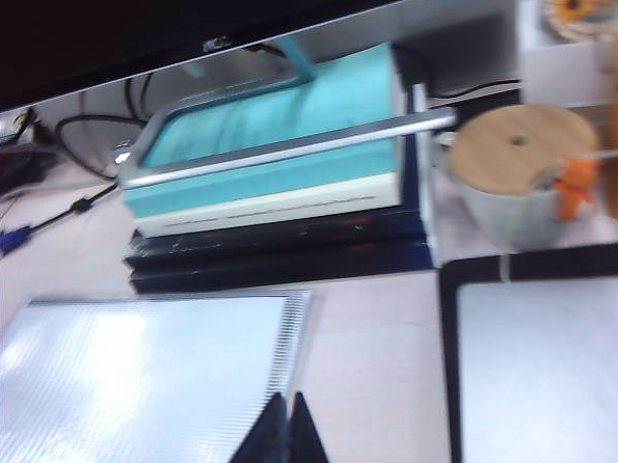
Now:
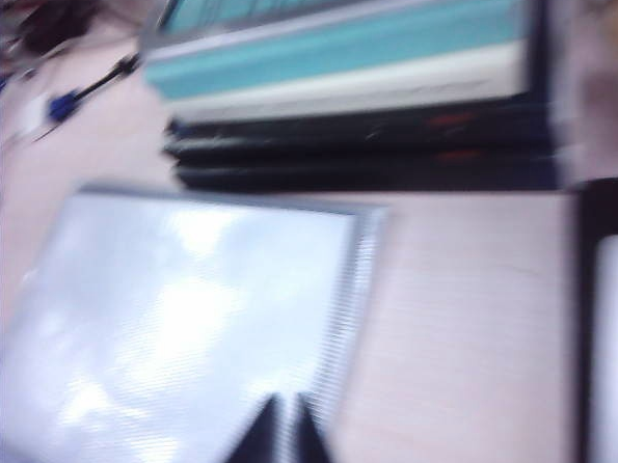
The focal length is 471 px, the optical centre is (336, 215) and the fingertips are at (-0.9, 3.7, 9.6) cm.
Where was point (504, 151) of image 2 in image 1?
[393, 242]
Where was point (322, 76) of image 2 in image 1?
[264, 195]
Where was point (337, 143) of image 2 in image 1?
[273, 242]
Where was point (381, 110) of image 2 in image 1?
[305, 218]
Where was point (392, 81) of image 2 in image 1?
[314, 197]
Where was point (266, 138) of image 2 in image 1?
[217, 243]
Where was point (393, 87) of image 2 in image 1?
[313, 202]
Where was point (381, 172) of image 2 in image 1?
[306, 263]
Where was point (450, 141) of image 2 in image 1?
[354, 237]
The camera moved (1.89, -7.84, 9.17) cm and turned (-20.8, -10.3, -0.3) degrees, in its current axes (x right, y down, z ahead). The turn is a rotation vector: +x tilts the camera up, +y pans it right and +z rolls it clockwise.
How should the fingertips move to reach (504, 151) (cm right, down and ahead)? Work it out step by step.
Match in image 1: (393, 242)
Lens distortion: small
Without the rotation = (393, 242) rotated by (20.8, 10.3, 0.3) degrees = (488, 64)
Parallax in y = 64 - 151 = -87 px
Pixels from centre = 64 - 215 = -151 px
Depth = (focal length * move down - pixels from centre * move ahead) / parallax = (471 * (-7.84) - (-151) * 9.17) / (-87) = (-3692.64 - (-1384.67)) / (-87) = -2307.97 / (-87) = 26.5 cm
Right of the camera = (x - centre x) * depth / focal length = (504 - 336) * 26.5 / 471 = 9.5 cm
Down from the camera = (y - centre y) * depth / focal length = (151 - 215) * 26.5 / 471 = -3.6 cm
From the fingertips = (right, down, depth) - fingertips = (9.5, -3.6, 26.5) - (-0.9, 3.7, 9.6) = (10.4, -7.3, 16.9) cm
Between the fingers? no
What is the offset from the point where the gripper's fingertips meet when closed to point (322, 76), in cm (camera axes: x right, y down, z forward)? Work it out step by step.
Match in image 1: (264, 195)
Lens distortion: small
Without the rotation = (264, 195) rotated by (20.8, 10.3, 0.3) degrees = (348, 14)
Parallax in y = 14 - 76 = -62 px
Pixels from centre = 14 - 215 = -201 px
Depth = (focal length * move down - pixels from centre * move ahead) / parallax = (471 * (-7.84) - (-201) * 9.17) / (-62) = (-3692.64 - (-1843.17)) / (-62) = -1849.47 / (-62) = 29.8 cm
Right of the camera = (x - centre x) * depth / focal length = (322 - 336) * 29.8 / 471 = -0.9 cm
Down from the camera = (y - centre y) * depth / focal length = (76 - 215) * 29.8 / 471 = -8.8 cm
From the fingertips = (right, down, depth) - fingertips = (-0.9, -8.8, 29.8) - (-0.9, 3.7, 9.6) = (0.0, -12.5, 20.2) cm
Between the fingers? no
